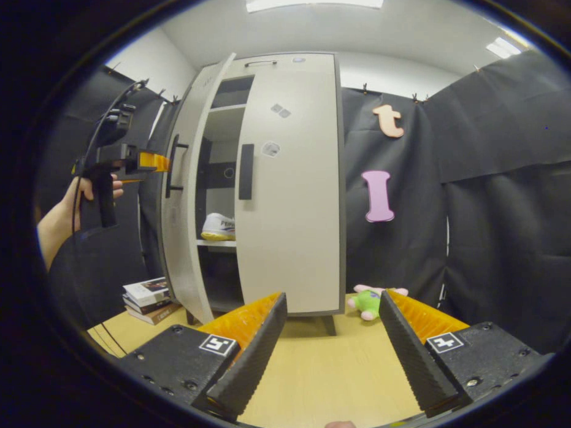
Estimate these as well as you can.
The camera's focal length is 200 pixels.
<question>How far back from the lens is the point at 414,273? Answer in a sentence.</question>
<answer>The distance from the camera to the point at 414,273 comes out to 90.6 centimetres.</answer>
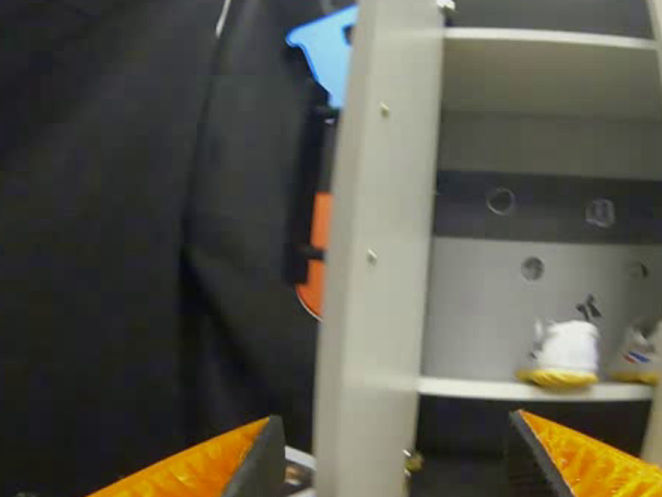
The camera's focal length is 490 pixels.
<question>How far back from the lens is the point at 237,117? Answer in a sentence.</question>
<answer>The distance from the camera to the point at 237,117 comes out to 103.4 centimetres.</answer>
